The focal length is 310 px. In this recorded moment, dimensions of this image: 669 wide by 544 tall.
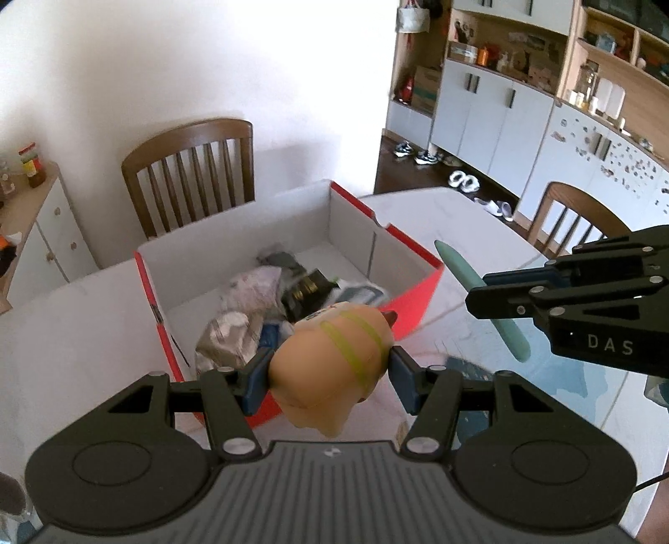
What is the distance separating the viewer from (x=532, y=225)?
923 mm

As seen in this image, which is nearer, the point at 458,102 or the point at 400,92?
the point at 458,102

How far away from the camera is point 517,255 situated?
0.521 metres

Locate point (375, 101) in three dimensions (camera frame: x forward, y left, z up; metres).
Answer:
(1.163, -0.188, 0.747)

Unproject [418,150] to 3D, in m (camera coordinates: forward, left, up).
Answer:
(2.661, -0.813, 1.196)

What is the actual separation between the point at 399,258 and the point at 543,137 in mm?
1986

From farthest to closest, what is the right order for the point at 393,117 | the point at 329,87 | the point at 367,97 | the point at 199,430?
the point at 393,117, the point at 367,97, the point at 329,87, the point at 199,430

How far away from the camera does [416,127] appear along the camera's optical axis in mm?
2578

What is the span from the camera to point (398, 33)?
2.199 metres

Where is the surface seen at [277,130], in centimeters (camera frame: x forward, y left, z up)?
(106.2, 19.8, 55.1)

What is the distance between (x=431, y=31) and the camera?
2.112m

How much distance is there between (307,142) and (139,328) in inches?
40.07

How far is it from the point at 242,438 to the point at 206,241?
0.338 metres

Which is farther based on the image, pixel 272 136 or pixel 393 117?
pixel 393 117

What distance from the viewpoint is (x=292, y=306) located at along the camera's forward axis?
1.197 feet

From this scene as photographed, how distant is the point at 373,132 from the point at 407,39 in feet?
6.394

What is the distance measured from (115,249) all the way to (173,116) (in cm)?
55.4

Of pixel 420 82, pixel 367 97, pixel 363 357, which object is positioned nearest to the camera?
pixel 363 357

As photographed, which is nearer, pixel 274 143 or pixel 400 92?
pixel 274 143

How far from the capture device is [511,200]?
2.095 m

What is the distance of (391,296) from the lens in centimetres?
41.9

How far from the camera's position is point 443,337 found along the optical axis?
384 millimetres

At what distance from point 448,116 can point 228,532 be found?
2.759m
